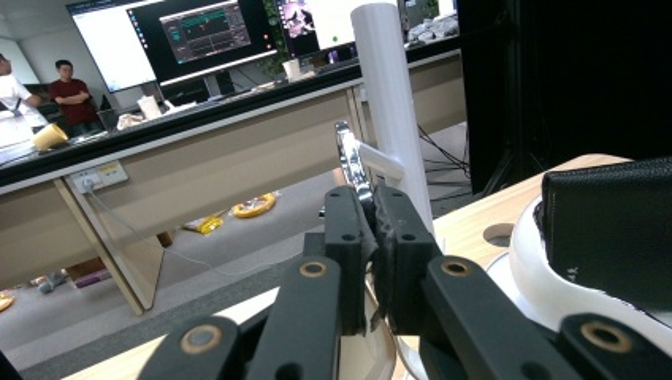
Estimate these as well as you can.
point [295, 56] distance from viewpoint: 1.490 m.
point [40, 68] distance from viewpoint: 2.774 m.
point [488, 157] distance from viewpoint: 1.393 m.
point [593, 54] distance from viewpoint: 1.032 m.
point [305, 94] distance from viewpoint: 1.166 m.
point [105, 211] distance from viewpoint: 1.139 m.
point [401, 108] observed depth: 0.149 m.
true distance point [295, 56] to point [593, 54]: 1.073 m.
